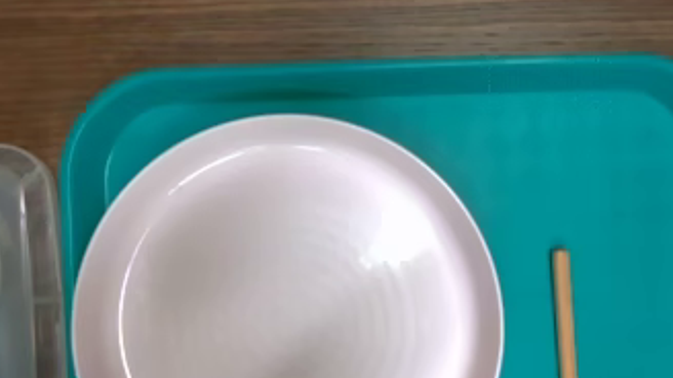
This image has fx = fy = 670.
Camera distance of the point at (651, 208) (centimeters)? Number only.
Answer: 30.5
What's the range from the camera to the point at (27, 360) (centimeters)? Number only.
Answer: 30.2
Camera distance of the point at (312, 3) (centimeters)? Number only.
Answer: 31.1
